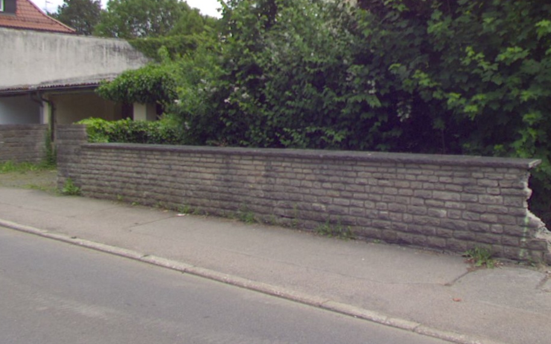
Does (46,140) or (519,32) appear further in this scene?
(46,140)

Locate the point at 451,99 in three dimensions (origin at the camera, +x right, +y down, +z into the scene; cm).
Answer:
(202, -81, 673)

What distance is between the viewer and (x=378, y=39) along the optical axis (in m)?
7.65

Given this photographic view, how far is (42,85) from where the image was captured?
21895mm

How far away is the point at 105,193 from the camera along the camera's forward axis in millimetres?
10713

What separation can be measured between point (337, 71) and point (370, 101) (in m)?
0.60

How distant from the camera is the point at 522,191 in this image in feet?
18.8

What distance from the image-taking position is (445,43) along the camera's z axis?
24.7 ft

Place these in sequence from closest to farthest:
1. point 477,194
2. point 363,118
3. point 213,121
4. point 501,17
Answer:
point 477,194 → point 501,17 → point 363,118 → point 213,121

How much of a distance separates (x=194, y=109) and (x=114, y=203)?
202 centimetres

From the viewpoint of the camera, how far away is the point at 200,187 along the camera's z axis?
8.99 m

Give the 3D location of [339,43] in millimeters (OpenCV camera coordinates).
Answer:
(904, -1761, 8331)

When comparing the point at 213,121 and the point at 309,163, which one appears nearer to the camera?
the point at 309,163

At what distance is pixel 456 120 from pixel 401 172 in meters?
1.42

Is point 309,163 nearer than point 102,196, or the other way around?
point 309,163

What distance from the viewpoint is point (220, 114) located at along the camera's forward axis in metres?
10.2

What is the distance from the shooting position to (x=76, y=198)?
1090 cm

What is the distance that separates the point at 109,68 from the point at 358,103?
716 inches

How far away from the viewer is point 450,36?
7.29 meters

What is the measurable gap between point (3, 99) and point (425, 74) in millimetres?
18420

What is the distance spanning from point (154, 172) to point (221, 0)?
303 centimetres

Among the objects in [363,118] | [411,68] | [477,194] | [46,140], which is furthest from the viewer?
[46,140]

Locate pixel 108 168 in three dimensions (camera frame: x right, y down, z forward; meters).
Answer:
(-2.83, -0.07, 10.56)
